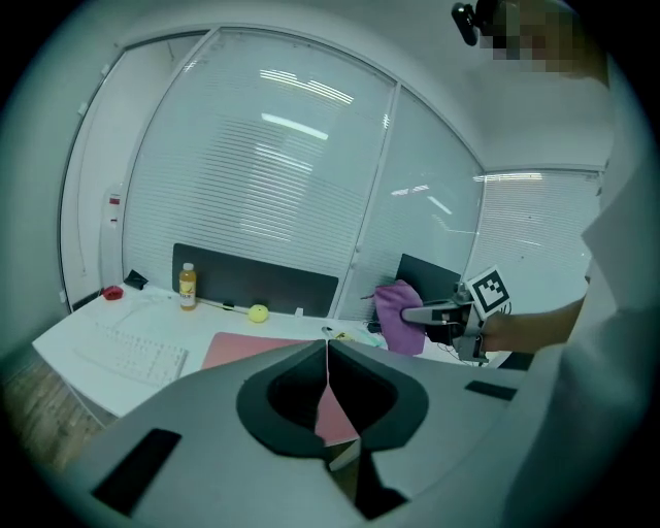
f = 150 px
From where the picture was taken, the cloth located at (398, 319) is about twenty-eight centimetres away.
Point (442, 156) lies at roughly eighty-five centimetres from the camera.
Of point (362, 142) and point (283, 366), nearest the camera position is point (283, 366).
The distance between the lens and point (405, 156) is seventy-seven centimetres.
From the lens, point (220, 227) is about fifty-nine centimetres away.
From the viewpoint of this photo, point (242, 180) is fifty-eight centimetres away.
